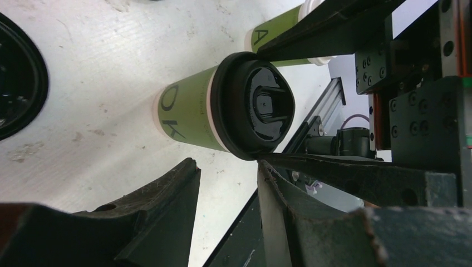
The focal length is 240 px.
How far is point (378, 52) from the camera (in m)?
0.155
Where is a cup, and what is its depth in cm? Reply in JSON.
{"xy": [223, 110], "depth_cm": 17.4}
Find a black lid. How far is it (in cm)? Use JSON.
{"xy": [23, 72], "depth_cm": 16.1}
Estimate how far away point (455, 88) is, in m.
0.095
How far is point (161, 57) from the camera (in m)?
0.261
